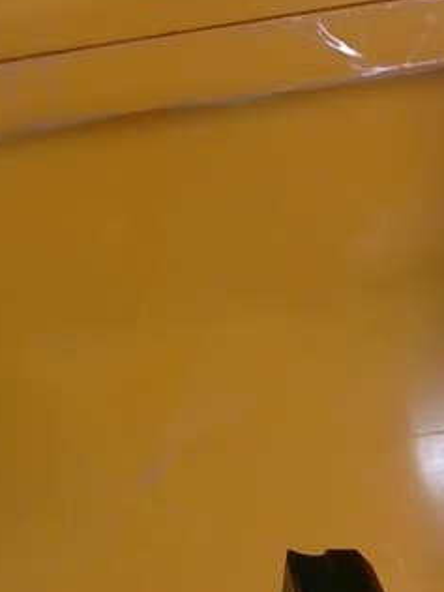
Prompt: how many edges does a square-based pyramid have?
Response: A square-based pyramid has eight edges.

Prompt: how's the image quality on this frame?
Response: It's soft and a bit blurry, with a bright glare patch on the right side.

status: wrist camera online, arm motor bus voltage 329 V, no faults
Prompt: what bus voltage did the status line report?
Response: The arm motor bus voltage was reported as 329 V.

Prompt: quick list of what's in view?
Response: A plain orange-yellow surface, a shiny clear strip with a dark line above it near the top, and a black gripper tip at the bottom.

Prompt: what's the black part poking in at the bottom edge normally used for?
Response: gripping objects

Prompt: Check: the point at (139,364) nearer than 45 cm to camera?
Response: yes

